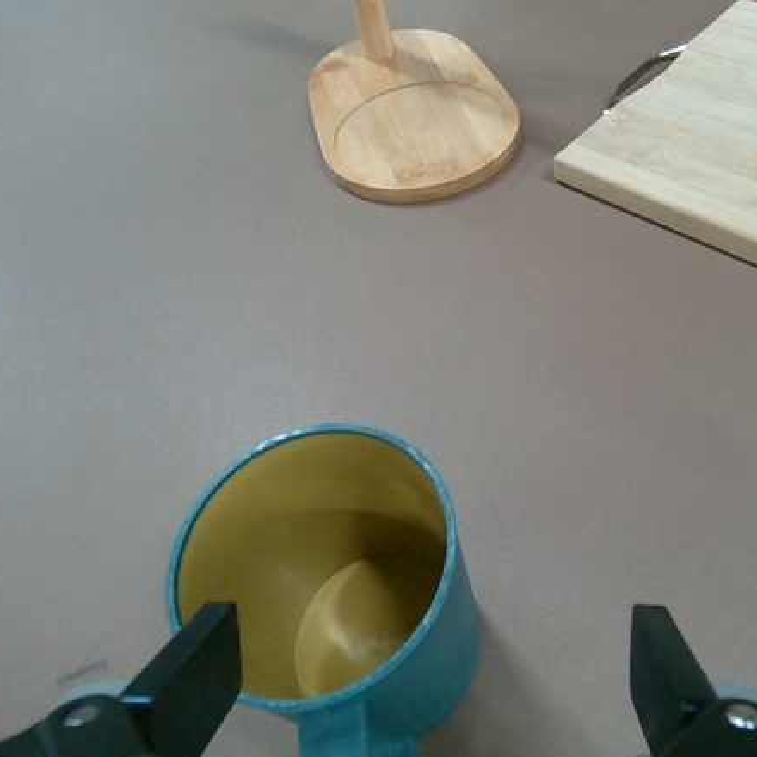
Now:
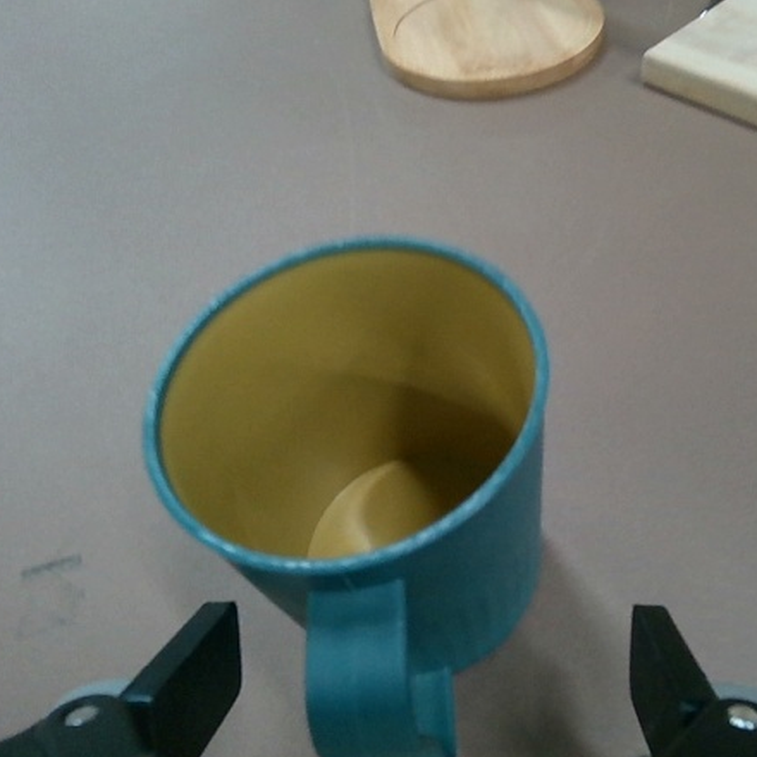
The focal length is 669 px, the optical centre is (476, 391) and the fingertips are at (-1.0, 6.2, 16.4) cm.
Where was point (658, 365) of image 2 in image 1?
[570, 453]
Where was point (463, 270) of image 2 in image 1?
[393, 446]
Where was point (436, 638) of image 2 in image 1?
[397, 722]
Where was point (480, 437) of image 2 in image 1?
[422, 537]
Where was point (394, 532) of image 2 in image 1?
[363, 626]
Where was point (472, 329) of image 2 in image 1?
[406, 480]
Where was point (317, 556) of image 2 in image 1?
[302, 677]
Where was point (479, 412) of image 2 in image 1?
[416, 524]
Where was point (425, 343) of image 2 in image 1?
[373, 486]
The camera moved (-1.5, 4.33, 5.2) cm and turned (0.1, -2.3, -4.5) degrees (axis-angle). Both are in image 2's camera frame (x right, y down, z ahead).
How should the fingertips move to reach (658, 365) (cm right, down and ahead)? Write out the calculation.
Match in image 1: (570, 453)
Lens distortion: small
Corrected for the turn = (570, 453) rotated by (-0.1, 2.3, 4.5) degrees = (592, 463)
Parallax in y = 463 - 365 = 98 px
Pixels from centre = 463 - 391 = 72 px
Depth = (focal length · move down - pixels from centre · move ahead) / parallax = (669 · 4.33 - 72 · 5.2) / 98 = (2896.77 - 374.4) / 98 = 2522.37 / 98 = 25.7 cm
Right of the camera = (x - centre x) · depth / focal length = (658 - 476) · 25.7 / 669 = 7.0 cm
Down from the camera = (y - centre y) · depth / focal length = (365 - 391) · 25.7 / 669 = -1.0 cm
From the fingertips = (right, down, depth) - fingertips = (7.0, -1.0, 25.7) - (-1.0, 6.2, 16.4) = (8.0, -7.2, 9.3) cm
Would closing now pinch that exact spot? no
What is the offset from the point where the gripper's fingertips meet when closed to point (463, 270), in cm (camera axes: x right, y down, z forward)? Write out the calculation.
Match in image 1: (393, 446)
Lens distortion: small
Corrected for the turn = (393, 446) rotated by (-0.1, 2.3, 4.5) degrees = (416, 441)
Parallax in y = 441 - 270 = 171 px
Pixels from centre = 441 - 391 = 50 px
Depth = (focal length · move down - pixels from centre · move ahead) / parallax = (669 · 4.33 - 50 · 5.2) / 171 = (2896.77 - 260) / 171 = 2636.77 / 171 = 15.4 cm
Right of the camera = (x - centre x) · depth / focal length = (463 - 476) · 15.4 / 669 = -0.3 cm
Down from the camera = (y - centre y) · depth / focal length = (270 - 391) · 15.4 / 669 = -2.8 cm
From the fingertips = (right, down, depth) - fingertips = (-0.3, -2.8, 15.4) - (-1.0, 6.2, 16.4) = (0.7, -9.0, -1.0) cm
Would closing now pinch that exact spot? no
